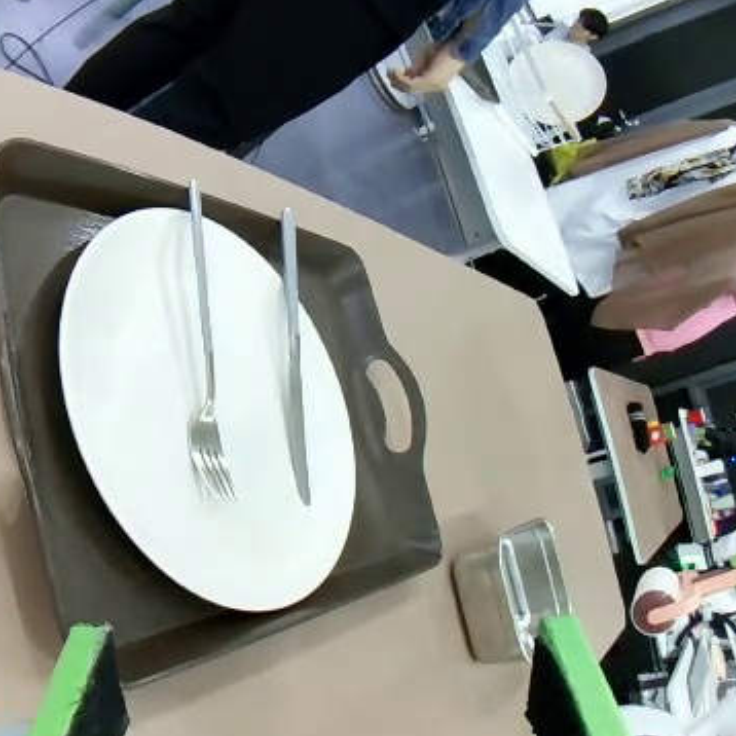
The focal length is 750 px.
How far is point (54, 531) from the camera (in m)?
0.350
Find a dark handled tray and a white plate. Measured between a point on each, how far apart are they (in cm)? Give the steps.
Dark handled tray: pixel (50, 196), depth ≈ 39.7 cm
White plate: pixel (260, 549), depth ≈ 44.2 cm
Gap in the image plane ≈ 23.8 cm
Depth gap = 44.2 − 39.7 = 4.5 cm
Straight-line distance = √(gap in the image plane² + depth gap²) = √(23.8² + 4.5²) = 24.2 cm
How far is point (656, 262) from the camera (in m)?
1.884
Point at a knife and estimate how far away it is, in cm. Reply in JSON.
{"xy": [286, 216], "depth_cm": 53.9}
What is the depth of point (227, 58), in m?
1.087
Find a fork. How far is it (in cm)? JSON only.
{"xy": [204, 432], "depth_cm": 43.5}
